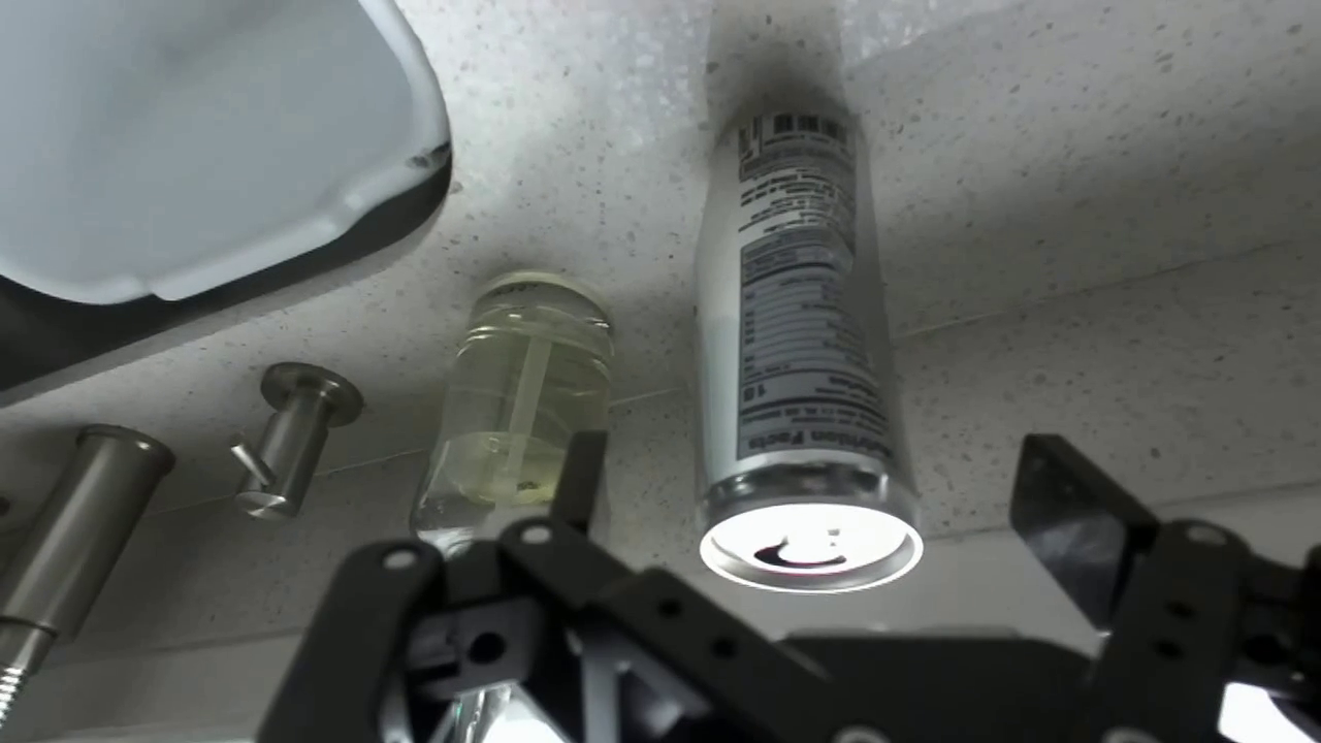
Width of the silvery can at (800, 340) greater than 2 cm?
Yes
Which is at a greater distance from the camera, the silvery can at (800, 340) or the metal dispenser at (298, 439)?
metal dispenser
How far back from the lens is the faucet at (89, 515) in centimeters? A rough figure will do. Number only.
44
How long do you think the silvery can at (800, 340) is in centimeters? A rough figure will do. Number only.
16
